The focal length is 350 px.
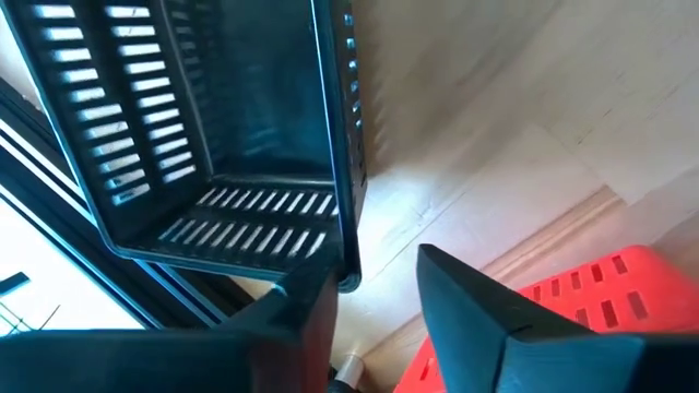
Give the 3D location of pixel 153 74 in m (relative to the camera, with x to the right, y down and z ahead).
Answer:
(-0.086, -0.054, 0.152)

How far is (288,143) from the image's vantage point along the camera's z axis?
15.7cm

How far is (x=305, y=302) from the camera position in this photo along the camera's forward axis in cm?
6.7

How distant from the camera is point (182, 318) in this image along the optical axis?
0.758 feet

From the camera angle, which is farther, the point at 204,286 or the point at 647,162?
the point at 204,286

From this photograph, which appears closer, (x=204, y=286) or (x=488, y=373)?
(x=488, y=373)

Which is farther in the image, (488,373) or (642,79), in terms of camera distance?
(642,79)

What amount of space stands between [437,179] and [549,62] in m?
0.055

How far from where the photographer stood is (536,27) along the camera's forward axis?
0.109 meters

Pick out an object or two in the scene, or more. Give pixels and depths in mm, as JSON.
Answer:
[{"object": "black basket", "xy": [218, 142], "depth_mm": 170}]

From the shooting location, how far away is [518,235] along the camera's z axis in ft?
0.456

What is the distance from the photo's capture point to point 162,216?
15.9 cm

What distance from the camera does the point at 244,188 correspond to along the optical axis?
16.7cm

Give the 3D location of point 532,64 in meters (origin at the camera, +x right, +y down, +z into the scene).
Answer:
(0.058, -0.043, 0.113)

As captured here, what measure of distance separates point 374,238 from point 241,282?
0.310ft

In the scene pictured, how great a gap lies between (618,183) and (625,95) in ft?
0.097

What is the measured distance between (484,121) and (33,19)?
156mm

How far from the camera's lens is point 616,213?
123 millimetres
